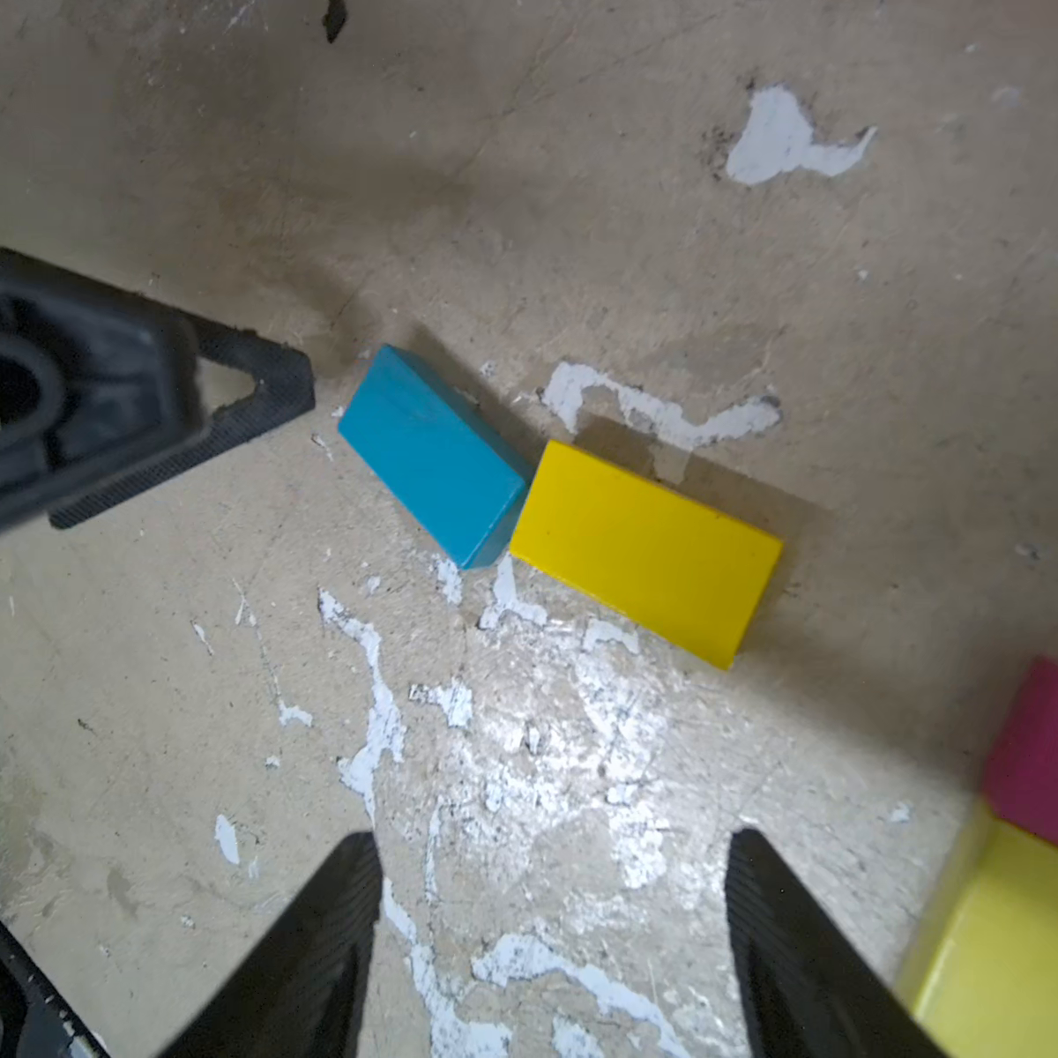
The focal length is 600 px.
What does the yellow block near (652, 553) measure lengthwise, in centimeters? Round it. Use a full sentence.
The real-world length of the yellow block near (652, 553) comes to approximately 6 cm.

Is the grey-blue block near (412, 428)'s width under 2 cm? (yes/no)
no

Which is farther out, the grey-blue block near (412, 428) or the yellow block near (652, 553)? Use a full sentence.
Of the grey-blue block near (412, 428) and the yellow block near (652, 553), the more distant from the viewpoint is the grey-blue block.

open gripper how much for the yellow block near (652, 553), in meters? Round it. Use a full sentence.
In reality, the yellow block near (652, 553) is 0.03 m wide.

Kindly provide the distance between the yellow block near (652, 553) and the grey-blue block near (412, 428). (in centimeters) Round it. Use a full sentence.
In the real scene, the yellow block near (652, 553) and the grey-blue block near (412, 428) are separated by 8 cm, point to point.

